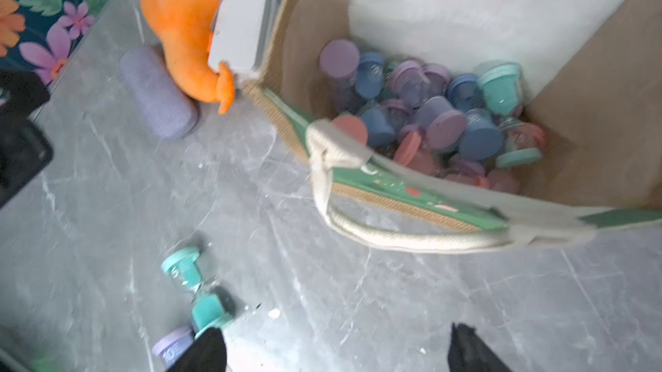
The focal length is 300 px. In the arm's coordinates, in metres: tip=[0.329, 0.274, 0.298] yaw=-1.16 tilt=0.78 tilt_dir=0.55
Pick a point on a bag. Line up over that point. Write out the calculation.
Bag: at (630, 107)
Going straight down, the gripper lands at: (358, 294)
Gap right in the picture ≈ 0.190 m
Gap up in the picture ≈ 0.123 m
Picture right, in the arm's axes = (cos(yaw), sin(yaw)) = (cos(-1.16), sin(-1.16)) = (0.399, -0.917)
Picture up, in the arm's axes = (-sin(yaw), cos(yaw)) = (0.917, 0.399)
Move = gap right × picture right + gap up × picture up = 0.190 × (0.399, -0.917) + 0.123 × (0.917, 0.399) = (0.189, -0.125) m
New position = tip + move = (0.329, 0.274) + (0.189, -0.125) = (0.518, 0.149) m
Length of the move = √(0.189² + (-0.125)²) = 0.227 m
Already lined up (within 0.02 m)? 0.227 ≥ 0.02, so no
